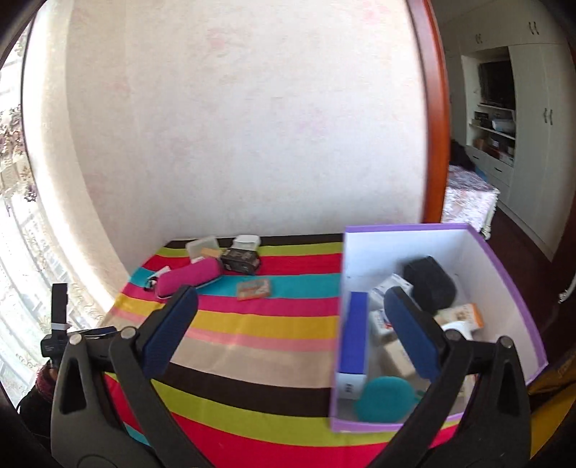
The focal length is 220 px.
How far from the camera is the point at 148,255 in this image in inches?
22.61

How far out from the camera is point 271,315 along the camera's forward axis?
1.160 feet

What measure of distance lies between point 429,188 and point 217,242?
562 millimetres

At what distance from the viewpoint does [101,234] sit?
16.27 inches

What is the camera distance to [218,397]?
223 mm

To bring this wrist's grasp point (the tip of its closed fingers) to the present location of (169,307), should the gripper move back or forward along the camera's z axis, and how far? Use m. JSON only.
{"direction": "back", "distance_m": 0.045}

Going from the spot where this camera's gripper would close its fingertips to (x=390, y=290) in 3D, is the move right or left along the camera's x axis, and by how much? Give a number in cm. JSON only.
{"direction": "right", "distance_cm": 4.9}

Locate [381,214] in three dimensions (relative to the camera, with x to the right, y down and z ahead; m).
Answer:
(0.222, -0.024, 0.518)

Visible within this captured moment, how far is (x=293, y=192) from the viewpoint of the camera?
53.2 cm

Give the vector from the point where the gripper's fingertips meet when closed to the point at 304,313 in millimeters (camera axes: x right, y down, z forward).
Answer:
(20, 114, 218)

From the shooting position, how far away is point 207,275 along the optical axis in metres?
0.433

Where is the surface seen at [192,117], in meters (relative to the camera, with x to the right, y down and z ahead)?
(-0.250, -0.266, 0.469)

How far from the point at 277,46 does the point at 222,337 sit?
1.876 ft

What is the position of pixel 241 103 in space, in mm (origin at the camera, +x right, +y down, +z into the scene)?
(-113, -270, 440)

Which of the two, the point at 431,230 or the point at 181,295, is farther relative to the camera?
the point at 431,230

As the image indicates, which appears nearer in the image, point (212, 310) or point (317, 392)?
point (317, 392)

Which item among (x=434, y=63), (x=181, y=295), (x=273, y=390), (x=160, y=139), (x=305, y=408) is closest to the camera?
(x=181, y=295)

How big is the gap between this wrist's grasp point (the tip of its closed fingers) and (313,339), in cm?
22.3

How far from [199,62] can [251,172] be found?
1.045 ft

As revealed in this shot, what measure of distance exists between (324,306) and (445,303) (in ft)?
0.681

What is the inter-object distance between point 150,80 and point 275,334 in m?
0.685

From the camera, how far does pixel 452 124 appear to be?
2.397 m

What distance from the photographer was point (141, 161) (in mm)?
549

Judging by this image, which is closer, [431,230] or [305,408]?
[305,408]

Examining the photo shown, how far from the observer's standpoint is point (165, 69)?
0.406 m

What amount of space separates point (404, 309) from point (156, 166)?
2.222ft

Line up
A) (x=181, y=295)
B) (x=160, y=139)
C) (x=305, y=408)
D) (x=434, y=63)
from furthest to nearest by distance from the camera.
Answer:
(x=160, y=139)
(x=434, y=63)
(x=305, y=408)
(x=181, y=295)
